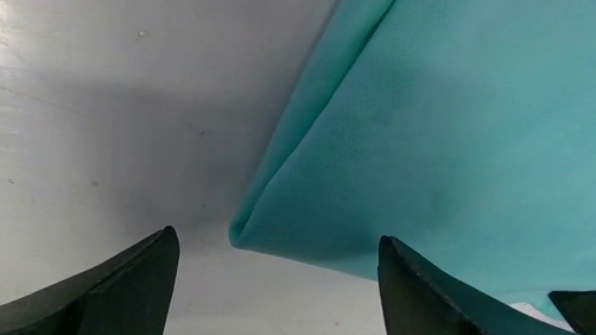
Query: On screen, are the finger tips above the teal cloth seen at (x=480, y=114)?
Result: No
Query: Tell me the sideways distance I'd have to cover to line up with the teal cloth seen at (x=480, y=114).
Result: 6.6 cm to the right
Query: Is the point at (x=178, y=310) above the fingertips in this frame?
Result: No
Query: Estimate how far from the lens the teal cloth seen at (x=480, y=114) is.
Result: About 15.1 cm
